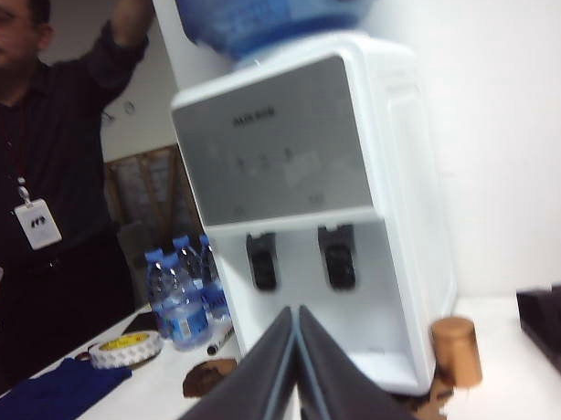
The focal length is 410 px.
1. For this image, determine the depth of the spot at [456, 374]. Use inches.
18.0 inches
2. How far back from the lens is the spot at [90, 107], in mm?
1101 millimetres
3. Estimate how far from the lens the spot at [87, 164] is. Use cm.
112.4 centimetres
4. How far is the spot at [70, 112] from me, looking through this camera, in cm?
106.0 centimetres
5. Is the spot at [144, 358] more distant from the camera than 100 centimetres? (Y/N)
N
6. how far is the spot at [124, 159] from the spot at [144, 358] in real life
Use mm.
1933 millimetres
